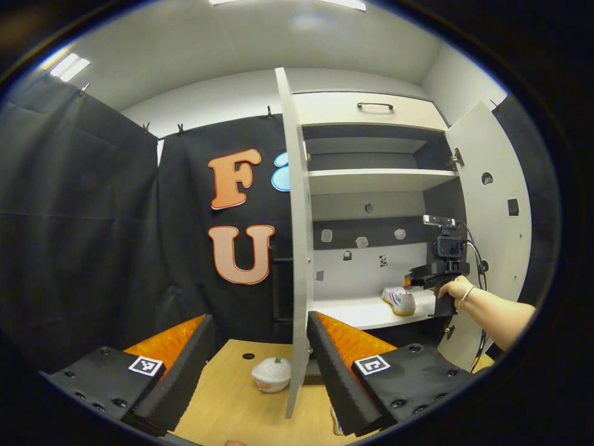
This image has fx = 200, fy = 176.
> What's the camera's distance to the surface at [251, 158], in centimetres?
Around 94.2 centimetres.
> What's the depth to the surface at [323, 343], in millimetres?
100 millimetres, roughly.
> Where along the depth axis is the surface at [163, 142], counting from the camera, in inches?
Estimated at 36.9 inches.
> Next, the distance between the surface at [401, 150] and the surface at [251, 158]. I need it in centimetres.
Around 71.6 centimetres, point to point.
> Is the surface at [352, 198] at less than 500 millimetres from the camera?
Nope
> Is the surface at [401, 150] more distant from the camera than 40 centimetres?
Yep
